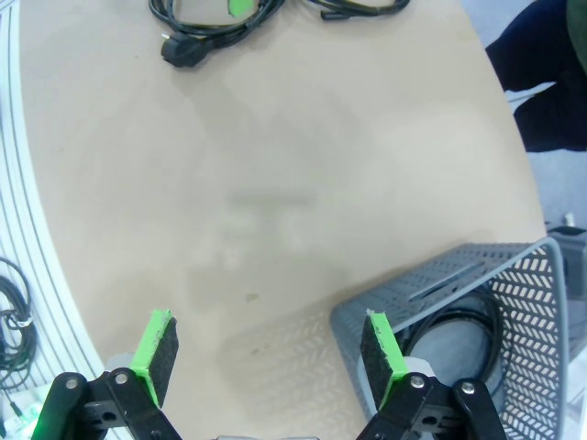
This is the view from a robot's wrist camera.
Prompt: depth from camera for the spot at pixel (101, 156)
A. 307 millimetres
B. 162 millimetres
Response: A. 307 millimetres

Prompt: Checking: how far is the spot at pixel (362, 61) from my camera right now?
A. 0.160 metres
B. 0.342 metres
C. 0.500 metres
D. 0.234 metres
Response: B. 0.342 metres

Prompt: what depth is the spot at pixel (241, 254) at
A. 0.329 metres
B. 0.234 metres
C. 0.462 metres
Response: A. 0.329 metres

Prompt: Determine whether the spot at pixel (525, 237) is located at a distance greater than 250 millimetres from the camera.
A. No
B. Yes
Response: B. Yes

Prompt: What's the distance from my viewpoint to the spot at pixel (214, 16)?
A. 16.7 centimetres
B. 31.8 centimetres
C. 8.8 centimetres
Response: B. 31.8 centimetres

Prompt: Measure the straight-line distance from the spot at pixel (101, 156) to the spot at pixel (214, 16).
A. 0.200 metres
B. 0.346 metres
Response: A. 0.200 metres

